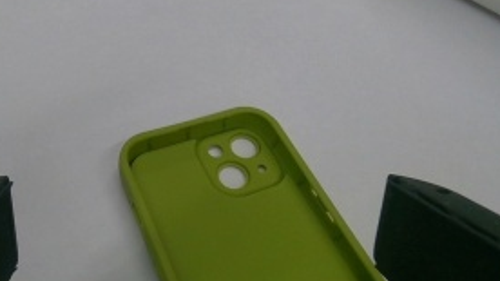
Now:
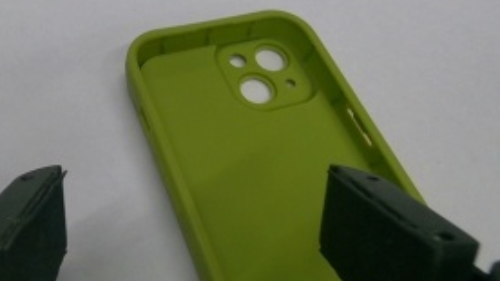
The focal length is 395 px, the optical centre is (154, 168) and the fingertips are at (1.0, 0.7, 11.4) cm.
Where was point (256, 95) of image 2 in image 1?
[232, 181]
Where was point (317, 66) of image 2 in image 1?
[283, 151]
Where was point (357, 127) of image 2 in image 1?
[320, 207]
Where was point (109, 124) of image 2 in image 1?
[106, 217]
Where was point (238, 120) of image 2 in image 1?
[217, 205]
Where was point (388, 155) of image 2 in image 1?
[347, 232]
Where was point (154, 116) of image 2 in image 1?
[142, 205]
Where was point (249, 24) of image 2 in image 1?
[223, 119]
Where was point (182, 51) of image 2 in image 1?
[166, 147]
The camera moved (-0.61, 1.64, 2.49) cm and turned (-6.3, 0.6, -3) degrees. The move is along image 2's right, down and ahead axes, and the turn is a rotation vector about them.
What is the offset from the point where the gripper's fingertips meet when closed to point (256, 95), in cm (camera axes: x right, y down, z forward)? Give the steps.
In image 1: (232, 181)
Lens distortion: small
Without the rotation = (232, 181) rotated by (6.3, -0.6, 3) degrees = (228, 142)
Shift in y = 142 − 95 = 47 px
Pixels from centre = 142 − 168 = -26 px
Depth = (focal length × move down − pixels from centre × move ahead) / shift = (395 × 1.64 − (-26) × 2.49) / 47 = (647.8 − (-64.74)) / 47 = 712.54 / 47 = 15.2 cm
Right of the camera = (x − centre x) × depth / focal length = (256 − 154) × 15.2 / 395 = 3.9 cm
Down from the camera = (y − centre y) × depth / focal length = (95 − 168) × 15.2 / 395 = -2.8 cm
From the fingertips = (right, down, depth) − fingertips = (3.9, -2.8, 15.2) − (1.0, 0.7, 11.4) = (2.9, -3.5, 3.8) cm
If I closed now, would that point be between the fingertips? no
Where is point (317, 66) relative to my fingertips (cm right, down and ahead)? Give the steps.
In image 1: (283, 151)
Lens distortion: small
Without the rotation = (283, 151) rotated by (6.3, -0.6, 3) degrees = (282, 114)
Shift in y = 114 − 66 = 48 px
Pixels from centre = 114 − 168 = -54 px
Depth = (focal length × move down − pixels from centre × move ahead) / shift = (395 × 1.64 − (-54) × 2.49) / 48 = (647.8 − (-134.46)) / 48 = 782.26 / 48 = 16.3 cm
Right of the camera = (x − centre x) × depth / focal length = (317 − 154) × 16.3 / 395 = 6.7 cm
Down from the camera = (y − centre y) × depth / focal length = (66 − 168) × 16.3 / 395 = -4.2 cm
From the fingertips = (right, down, depth) − fingertips = (6.7, -4.2, 16.3) − (1.0, 0.7, 11.4) = (5.7, -4.9, 4.9) cm
If I closed now, would that point be between the fingertips? no
